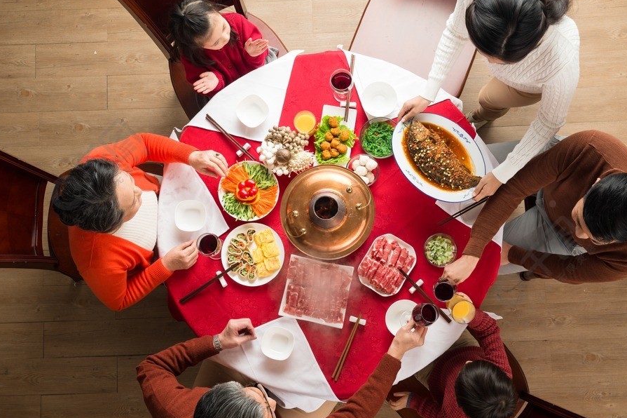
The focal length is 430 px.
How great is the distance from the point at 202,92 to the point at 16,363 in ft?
7.15

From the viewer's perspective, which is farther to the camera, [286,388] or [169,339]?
[169,339]

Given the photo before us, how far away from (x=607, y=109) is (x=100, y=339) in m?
3.71

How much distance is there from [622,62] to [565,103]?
1.83 metres

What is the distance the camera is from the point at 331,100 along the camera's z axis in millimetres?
1931

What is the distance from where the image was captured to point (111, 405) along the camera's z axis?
8.96 ft

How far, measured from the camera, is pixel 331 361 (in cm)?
175

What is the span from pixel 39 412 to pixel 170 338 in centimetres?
94

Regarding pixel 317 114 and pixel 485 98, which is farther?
pixel 485 98

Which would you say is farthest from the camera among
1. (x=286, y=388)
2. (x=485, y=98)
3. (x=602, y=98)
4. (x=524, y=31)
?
(x=602, y=98)

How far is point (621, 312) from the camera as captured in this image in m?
2.73

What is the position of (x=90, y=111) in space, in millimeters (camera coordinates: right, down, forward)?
(-1548, -673, 3035)

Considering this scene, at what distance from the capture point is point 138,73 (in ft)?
10.00

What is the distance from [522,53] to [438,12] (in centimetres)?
109

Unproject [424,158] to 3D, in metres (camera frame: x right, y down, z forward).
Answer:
(0.46, -0.21, 1.79)

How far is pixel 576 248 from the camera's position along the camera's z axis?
2.06 metres

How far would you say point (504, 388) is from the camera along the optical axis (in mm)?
1718

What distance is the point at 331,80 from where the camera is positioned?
185cm

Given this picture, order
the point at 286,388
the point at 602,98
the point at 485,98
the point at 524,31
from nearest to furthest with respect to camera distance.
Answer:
the point at 524,31, the point at 286,388, the point at 485,98, the point at 602,98

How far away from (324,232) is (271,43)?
137cm

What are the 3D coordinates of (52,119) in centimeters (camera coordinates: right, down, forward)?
(-180, -62, 302)

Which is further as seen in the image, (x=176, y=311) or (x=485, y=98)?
(x=485, y=98)

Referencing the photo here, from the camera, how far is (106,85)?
305 cm
